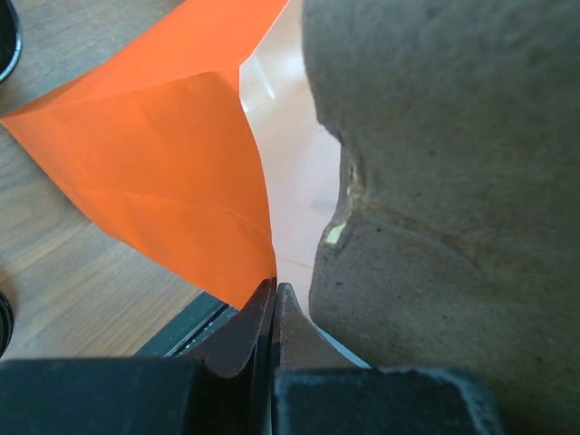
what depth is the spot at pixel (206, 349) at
73 mm

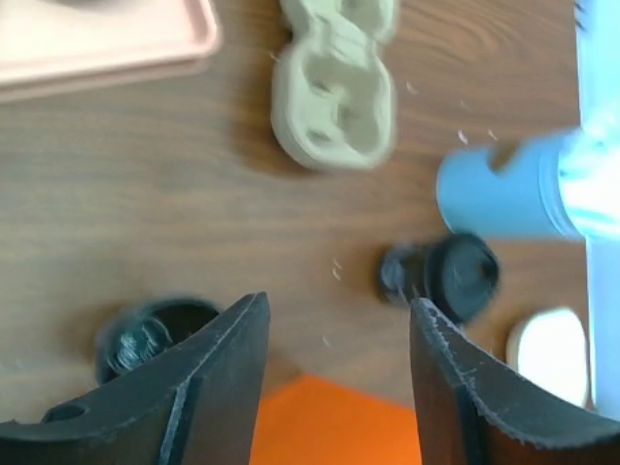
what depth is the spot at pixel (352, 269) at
527 mm

